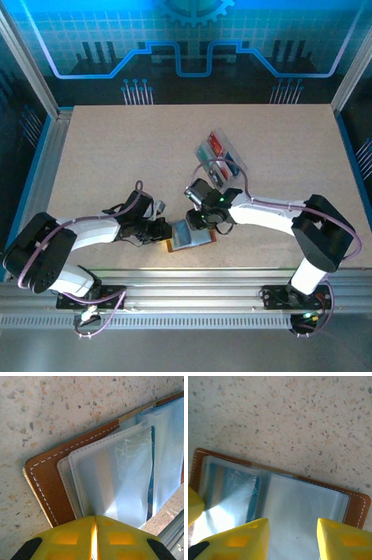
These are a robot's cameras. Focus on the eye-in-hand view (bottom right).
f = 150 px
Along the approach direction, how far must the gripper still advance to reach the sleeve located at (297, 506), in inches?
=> 1.3
